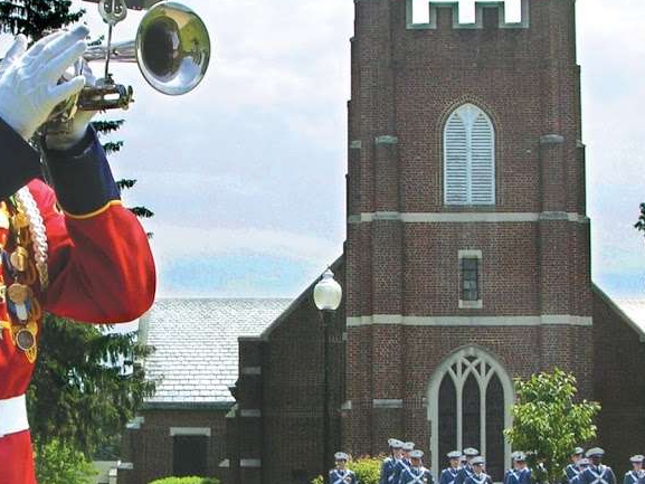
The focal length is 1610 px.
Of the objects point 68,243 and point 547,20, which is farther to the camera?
point 547,20

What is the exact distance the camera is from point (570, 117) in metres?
47.2

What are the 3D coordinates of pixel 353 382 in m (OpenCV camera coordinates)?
(0.90, 4.06, 46.41)

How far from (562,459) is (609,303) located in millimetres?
25564

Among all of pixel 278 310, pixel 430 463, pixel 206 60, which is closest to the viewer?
pixel 206 60

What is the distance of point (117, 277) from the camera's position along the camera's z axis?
4.31 m

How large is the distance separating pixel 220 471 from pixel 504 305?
1213cm

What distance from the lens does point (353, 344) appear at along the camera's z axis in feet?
153

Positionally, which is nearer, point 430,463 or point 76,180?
point 76,180

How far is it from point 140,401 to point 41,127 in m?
39.7

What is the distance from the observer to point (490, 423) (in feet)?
150

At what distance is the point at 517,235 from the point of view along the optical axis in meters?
47.3

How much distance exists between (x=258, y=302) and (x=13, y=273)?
5900 centimetres

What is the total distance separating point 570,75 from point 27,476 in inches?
1737

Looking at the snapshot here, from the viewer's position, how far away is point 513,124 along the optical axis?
47.3 m

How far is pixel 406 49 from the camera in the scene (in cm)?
4759

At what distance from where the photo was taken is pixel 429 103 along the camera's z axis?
4739 cm

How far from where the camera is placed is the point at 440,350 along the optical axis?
46.4 m

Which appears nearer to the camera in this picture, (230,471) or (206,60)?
(206,60)

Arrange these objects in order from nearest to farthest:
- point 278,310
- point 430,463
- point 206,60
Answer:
point 206,60, point 430,463, point 278,310

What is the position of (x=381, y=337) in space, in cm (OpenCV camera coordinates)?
(170, 273, 4631)

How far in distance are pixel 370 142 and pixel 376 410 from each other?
308 inches

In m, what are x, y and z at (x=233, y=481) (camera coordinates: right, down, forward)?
(-2.87, 7.67, 51.56)
